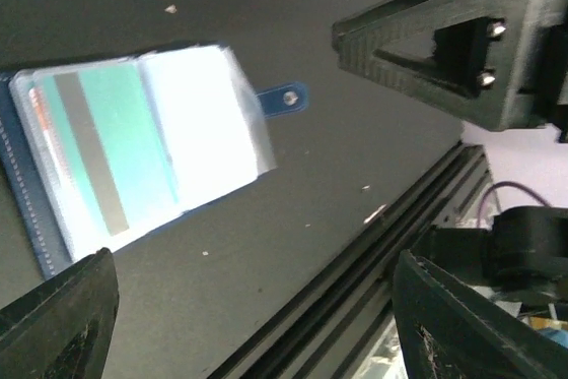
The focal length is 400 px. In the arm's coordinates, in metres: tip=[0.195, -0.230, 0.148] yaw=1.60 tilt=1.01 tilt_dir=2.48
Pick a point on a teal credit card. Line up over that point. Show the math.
Teal credit card: at (102, 115)
Spot straight below the gripper: (54, 258)
Gap right in the picture ≈ 0.010 m
Gap up in the picture ≈ 0.072 m
Picture right, in the arm's axes = (cos(yaw), sin(yaw)) = (cos(1.60), sin(1.60)) = (-0.029, 1.000)
Picture up, in the arm's axes = (-sin(yaw), cos(yaw)) = (-1.000, -0.029)
Move = gap right × picture right + gap up × picture up = 0.010 × (-0.029, 1.000) + 0.072 × (-1.000, -0.029) = (-0.072, 0.008) m
Target = tip + move = (0.195, -0.230) + (-0.072, 0.008) = (0.123, -0.222) m
Distance to move = √((-0.072)² + 0.008²) = 0.072 m
Already lined up (within 0.02 m)? 0.072 ≥ 0.02, so no
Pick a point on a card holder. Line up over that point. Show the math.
Card holder: at (287, 99)
Spot straight below the gripper: (54, 258)
Gap right in the picture ≈ 0.124 m
Gap up in the picture ≈ 0.104 m
Picture right, in the arm's axes = (cos(yaw), sin(yaw)) = (cos(1.60), sin(1.60)) = (-0.029, 1.000)
Picture up, in the arm's axes = (-sin(yaw), cos(yaw)) = (-1.000, -0.029)
Move = gap right × picture right + gap up × picture up = 0.124 × (-0.029, 1.000) + 0.104 × (-1.000, -0.029) = (-0.108, 0.121) m
Target = tip + move = (0.195, -0.230) + (-0.108, 0.121) = (0.087, -0.109) m
Distance to move = √((-0.108)² + 0.121²) = 0.162 m
Already lined up (within 0.02 m)? 0.162 ≥ 0.02, so no
